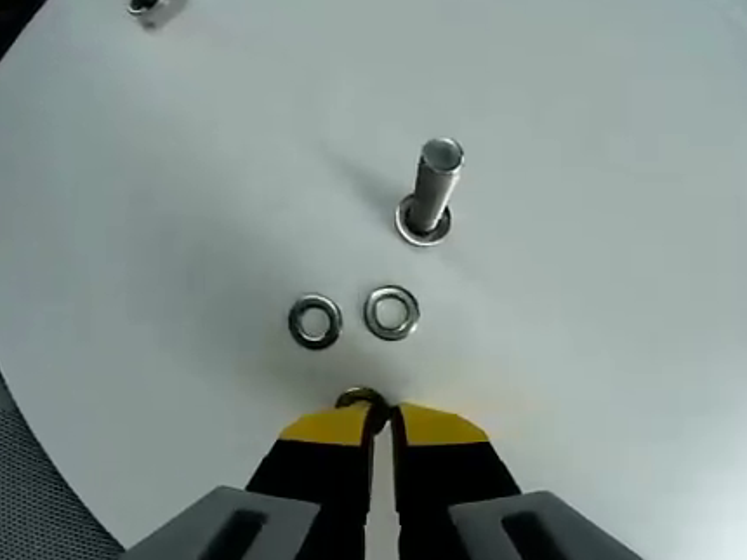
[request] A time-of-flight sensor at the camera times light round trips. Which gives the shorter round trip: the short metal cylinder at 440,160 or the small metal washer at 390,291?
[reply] the short metal cylinder
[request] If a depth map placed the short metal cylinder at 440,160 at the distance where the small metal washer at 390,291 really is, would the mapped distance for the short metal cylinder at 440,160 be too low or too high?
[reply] too high
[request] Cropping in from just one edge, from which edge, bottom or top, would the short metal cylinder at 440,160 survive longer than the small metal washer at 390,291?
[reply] bottom
